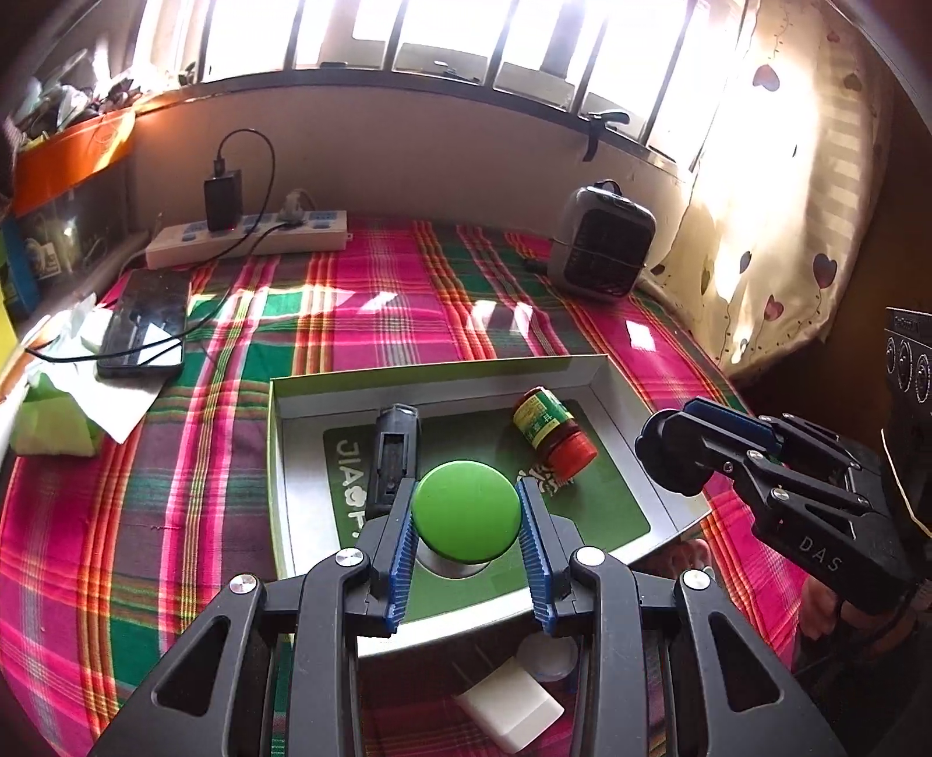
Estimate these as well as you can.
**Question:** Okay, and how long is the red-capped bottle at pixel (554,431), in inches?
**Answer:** 2 in.

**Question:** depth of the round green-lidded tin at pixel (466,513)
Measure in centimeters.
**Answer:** 10 cm.

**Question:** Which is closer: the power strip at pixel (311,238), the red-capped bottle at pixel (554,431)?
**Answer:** The red-capped bottle.

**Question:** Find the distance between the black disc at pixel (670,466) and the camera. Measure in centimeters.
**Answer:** 15 cm.

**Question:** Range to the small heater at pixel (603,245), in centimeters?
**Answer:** 36 cm.

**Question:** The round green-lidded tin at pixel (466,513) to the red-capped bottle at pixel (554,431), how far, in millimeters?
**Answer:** 119 mm.

